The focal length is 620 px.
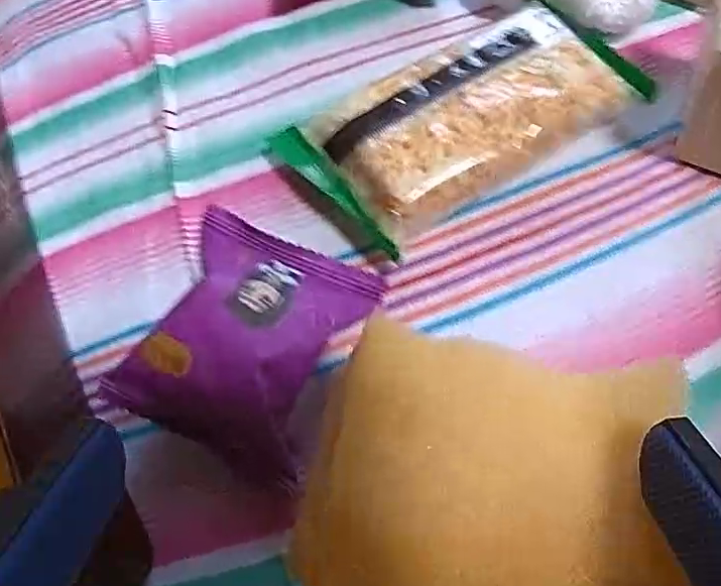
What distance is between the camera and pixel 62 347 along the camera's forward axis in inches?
7.20

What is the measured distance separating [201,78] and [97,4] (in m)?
0.083

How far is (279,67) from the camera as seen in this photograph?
217 mm

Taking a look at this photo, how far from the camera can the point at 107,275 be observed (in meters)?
0.195

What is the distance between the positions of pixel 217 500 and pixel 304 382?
0.144ft

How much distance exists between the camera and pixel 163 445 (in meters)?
0.172

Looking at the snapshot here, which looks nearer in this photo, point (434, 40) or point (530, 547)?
point (530, 547)

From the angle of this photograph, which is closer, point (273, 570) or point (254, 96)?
point (273, 570)

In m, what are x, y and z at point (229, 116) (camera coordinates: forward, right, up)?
(0.212, -0.047, 0.062)

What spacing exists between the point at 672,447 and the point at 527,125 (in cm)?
11.2

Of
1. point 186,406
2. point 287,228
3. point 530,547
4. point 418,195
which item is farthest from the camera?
point 287,228

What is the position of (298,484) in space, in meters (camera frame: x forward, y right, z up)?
(0.162, -0.017, -0.052)

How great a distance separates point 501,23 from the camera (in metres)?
0.189

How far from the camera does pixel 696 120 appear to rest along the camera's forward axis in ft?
0.527

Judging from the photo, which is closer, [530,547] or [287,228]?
[530,547]

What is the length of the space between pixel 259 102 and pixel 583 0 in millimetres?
121

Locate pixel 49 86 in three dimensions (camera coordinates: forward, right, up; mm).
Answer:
(230, -134, 85)

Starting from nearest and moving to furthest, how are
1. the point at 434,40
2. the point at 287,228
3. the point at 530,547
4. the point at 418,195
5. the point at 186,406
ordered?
the point at 530,547, the point at 186,406, the point at 418,195, the point at 287,228, the point at 434,40

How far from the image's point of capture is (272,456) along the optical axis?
15.2 cm

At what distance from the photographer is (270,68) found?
0.715 feet

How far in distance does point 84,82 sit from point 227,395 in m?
0.161

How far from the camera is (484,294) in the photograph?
177 mm

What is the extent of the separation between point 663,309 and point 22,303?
191mm
